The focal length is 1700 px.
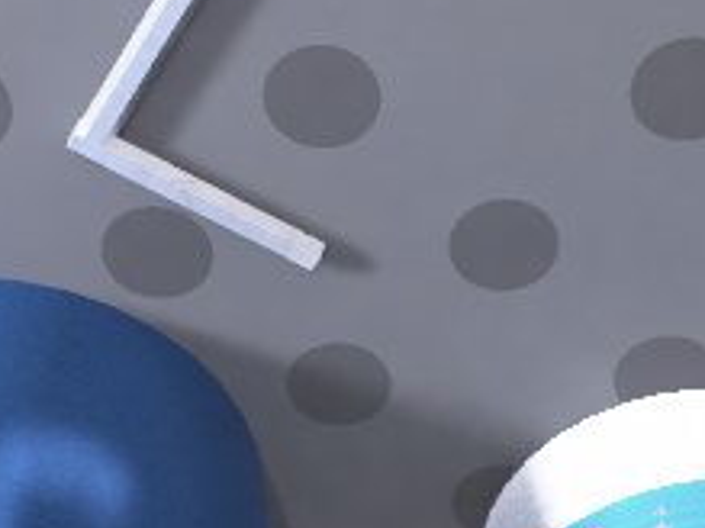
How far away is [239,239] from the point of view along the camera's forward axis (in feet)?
0.596

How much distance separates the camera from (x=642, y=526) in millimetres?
177

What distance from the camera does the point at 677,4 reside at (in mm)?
165

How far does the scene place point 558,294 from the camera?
0.607ft
